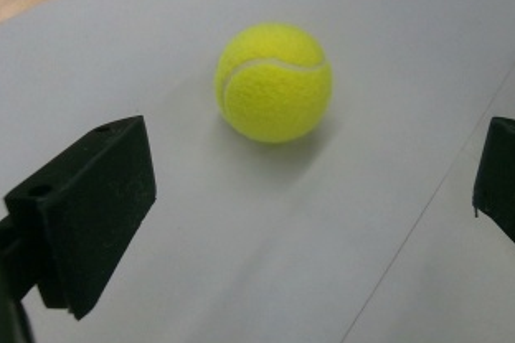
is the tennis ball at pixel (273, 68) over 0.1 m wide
nope

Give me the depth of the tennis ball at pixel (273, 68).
Maybe 6.8 in.

